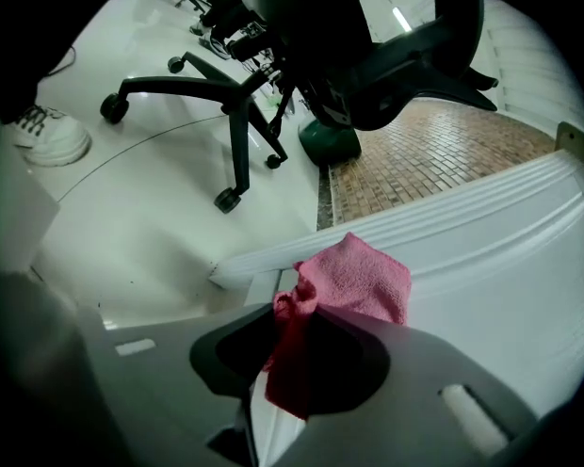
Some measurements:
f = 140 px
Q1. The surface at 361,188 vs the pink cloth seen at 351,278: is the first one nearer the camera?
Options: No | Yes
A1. No

